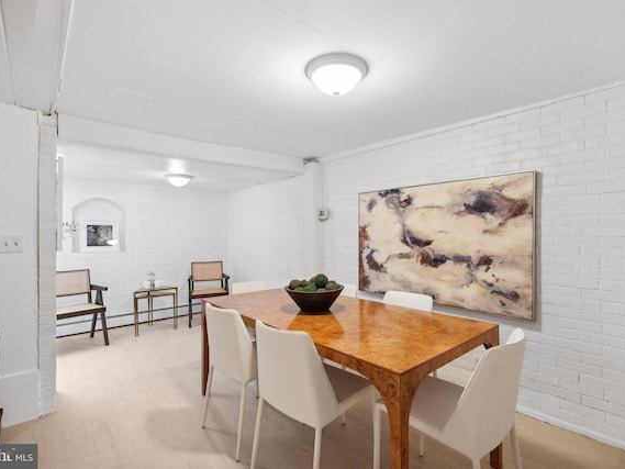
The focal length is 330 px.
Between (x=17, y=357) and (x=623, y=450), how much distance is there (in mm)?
4076

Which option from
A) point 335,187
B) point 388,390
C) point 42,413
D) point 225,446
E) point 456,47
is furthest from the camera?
point 335,187

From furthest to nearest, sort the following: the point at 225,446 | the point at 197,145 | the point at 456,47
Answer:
the point at 197,145 > the point at 225,446 > the point at 456,47

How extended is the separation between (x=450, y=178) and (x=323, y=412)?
224 cm

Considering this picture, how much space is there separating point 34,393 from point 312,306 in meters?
2.13

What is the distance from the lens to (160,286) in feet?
15.9

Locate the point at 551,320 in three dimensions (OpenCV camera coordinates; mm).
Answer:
(1702, 609, 2346)

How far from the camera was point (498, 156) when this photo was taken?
8.60 ft

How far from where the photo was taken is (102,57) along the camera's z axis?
1800mm

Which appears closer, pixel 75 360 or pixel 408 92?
pixel 408 92

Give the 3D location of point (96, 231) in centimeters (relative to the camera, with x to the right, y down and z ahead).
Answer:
(-312, -5, 477)

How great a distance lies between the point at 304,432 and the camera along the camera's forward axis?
2227 mm

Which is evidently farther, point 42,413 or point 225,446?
point 42,413

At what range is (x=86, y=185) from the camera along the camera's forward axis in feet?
15.2

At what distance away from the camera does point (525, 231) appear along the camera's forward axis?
242 centimetres

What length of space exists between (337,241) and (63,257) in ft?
12.2

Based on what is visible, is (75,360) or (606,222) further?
(75,360)

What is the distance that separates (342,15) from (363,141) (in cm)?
202

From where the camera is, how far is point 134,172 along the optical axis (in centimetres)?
426

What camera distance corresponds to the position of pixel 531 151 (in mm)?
2444

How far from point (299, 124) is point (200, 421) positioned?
2457mm

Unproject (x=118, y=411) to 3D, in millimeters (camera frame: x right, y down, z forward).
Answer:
(-1456, 1325, 2481)

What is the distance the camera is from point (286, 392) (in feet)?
5.38
